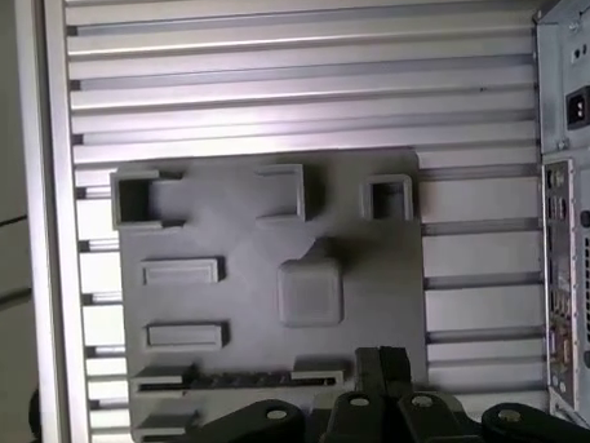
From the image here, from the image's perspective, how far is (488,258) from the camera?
35.7 cm

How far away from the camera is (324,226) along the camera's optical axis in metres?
0.363

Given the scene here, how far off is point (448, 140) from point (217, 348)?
0.722 feet

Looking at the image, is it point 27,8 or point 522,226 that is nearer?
point 522,226

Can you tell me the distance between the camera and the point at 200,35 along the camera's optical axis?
373 mm

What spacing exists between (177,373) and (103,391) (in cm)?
7.2

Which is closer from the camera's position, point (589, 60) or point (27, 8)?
point (589, 60)

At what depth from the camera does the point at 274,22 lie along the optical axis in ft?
1.203

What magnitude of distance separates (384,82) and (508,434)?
0.298 meters

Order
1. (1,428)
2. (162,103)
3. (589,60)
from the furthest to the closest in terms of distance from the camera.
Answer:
(1,428) → (162,103) → (589,60)

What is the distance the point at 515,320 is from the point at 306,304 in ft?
0.671

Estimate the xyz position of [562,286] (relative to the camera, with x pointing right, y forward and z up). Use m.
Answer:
(0.172, 0.315, -0.042)

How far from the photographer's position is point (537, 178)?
35.0cm

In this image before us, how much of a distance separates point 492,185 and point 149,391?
0.278 metres

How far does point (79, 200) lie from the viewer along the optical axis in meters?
0.390

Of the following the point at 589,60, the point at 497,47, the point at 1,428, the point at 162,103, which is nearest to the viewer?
the point at 589,60

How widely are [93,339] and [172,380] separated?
7.8cm

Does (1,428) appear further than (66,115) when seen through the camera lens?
Yes

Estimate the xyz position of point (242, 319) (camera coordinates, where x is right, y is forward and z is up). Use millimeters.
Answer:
(-37, 371, -70)

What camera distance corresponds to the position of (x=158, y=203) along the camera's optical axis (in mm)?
375

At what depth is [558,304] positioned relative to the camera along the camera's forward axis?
1.065 ft

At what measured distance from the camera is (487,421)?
0.104m

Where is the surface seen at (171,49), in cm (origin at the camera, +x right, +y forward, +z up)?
(-9.0, 37.7, 12.5)
